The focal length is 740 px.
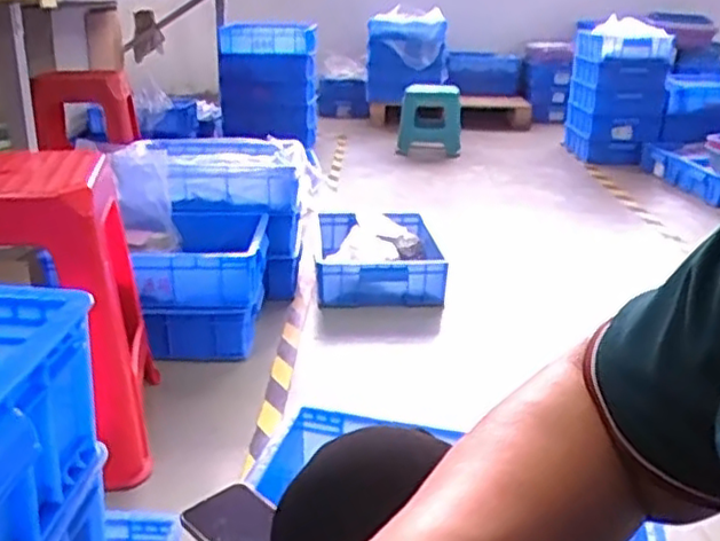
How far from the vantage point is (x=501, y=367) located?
2.398 metres

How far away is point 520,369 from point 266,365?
3.895 ft

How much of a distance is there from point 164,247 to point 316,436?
780mm

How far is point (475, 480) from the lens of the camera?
31.7cm

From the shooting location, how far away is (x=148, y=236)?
4.994 feet

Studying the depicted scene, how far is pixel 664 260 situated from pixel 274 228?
134.7cm

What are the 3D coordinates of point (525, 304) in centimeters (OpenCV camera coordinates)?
(54.0, 11.0, 244.8)

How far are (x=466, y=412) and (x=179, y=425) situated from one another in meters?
1.305

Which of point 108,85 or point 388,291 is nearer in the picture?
point 388,291

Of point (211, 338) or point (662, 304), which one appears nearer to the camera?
point (662, 304)

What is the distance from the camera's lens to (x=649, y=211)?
242.0 centimetres

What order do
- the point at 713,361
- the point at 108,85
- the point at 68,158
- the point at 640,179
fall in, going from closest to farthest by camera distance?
the point at 713,361 → the point at 68,158 → the point at 108,85 → the point at 640,179

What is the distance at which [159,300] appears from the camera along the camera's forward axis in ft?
4.475

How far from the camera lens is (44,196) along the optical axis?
936mm

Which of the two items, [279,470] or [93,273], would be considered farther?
[93,273]

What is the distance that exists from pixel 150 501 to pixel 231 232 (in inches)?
25.52

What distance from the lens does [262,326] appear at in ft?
5.167

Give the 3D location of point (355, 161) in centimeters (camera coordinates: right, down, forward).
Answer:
(-1.8, -41.3, 281.3)

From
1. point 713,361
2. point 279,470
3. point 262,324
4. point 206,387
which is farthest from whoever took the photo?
point 262,324

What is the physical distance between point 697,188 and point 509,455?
243.2 centimetres

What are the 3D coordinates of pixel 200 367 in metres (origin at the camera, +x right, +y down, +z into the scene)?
(-0.303, 0.184, 1.404)

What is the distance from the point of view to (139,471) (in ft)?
3.566

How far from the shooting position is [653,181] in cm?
257.3
